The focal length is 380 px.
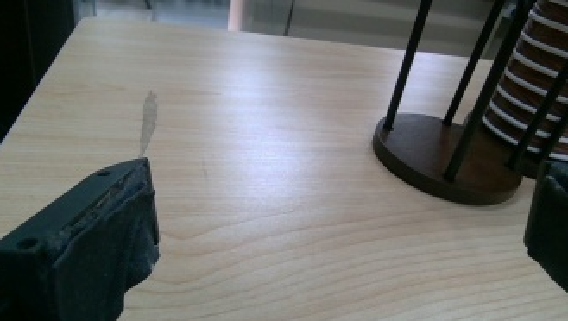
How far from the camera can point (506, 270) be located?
189mm

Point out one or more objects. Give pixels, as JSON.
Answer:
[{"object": "holder", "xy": [441, 154]}]

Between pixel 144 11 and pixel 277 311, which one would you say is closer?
pixel 277 311

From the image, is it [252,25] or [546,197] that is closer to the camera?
[546,197]

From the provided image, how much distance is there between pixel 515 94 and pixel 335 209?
0.183 metres

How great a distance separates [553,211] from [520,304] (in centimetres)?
11.8

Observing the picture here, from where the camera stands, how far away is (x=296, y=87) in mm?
355

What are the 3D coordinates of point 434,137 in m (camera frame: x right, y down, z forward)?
(0.116, -0.018, 0.284)

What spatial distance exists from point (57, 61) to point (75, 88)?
57 millimetres

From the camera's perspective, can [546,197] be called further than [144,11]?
No

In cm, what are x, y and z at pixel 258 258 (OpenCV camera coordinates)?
(-1.2, 4.4, 17.1)

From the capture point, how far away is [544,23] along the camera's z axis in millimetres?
253

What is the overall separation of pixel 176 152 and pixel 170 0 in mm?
3505

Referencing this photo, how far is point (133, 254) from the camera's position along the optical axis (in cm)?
8.0

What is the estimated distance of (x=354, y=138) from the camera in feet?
0.936

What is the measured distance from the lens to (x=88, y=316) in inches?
2.58

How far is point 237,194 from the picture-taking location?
0.680 ft

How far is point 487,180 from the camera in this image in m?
0.242
